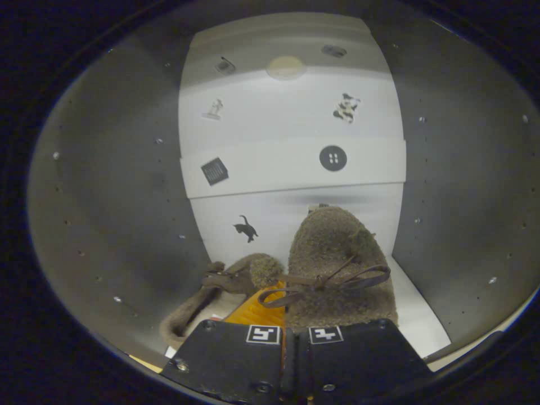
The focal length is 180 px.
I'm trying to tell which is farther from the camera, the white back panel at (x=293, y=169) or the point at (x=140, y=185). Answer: the white back panel at (x=293, y=169)
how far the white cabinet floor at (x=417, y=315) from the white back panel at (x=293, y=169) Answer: about 0.307 m
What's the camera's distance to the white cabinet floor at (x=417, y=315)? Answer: about 0.142 m
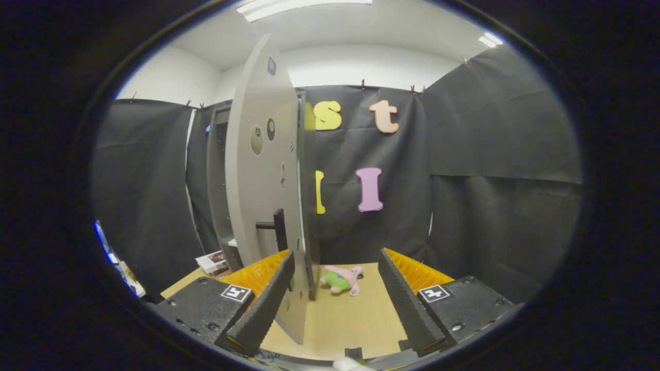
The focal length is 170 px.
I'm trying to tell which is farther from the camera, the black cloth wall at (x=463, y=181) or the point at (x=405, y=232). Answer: the point at (x=405, y=232)
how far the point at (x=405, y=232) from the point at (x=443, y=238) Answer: about 0.279 m
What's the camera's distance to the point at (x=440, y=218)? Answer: about 0.929 m
